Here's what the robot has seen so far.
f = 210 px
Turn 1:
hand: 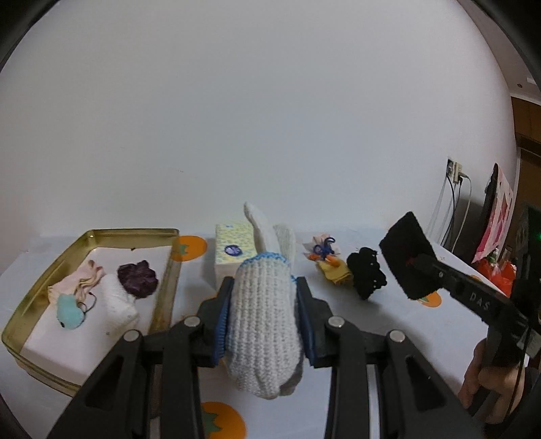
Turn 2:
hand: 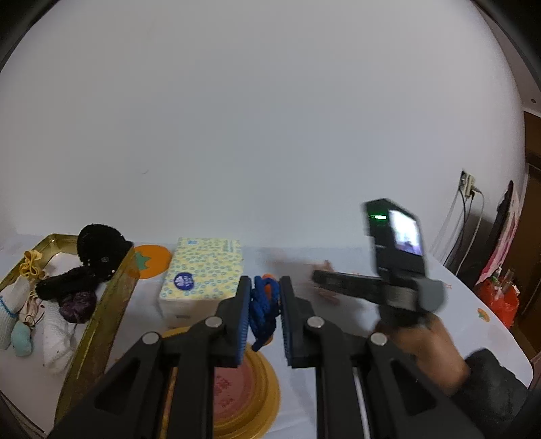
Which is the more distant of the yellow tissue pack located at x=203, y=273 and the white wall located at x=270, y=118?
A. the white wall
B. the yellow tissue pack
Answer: A
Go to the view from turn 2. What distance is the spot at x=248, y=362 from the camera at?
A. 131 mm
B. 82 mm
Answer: A
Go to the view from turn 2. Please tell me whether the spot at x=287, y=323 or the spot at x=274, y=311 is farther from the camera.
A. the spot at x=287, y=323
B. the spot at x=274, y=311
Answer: B
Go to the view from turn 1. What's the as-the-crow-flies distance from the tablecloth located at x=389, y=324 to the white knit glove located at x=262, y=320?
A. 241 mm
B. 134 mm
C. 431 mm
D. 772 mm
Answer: A
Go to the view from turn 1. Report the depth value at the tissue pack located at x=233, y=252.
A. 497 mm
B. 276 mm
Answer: B
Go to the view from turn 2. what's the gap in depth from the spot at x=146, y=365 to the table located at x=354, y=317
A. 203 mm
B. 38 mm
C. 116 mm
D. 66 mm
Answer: A
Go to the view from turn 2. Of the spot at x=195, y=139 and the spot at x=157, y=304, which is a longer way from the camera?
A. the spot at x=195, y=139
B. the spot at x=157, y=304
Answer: A
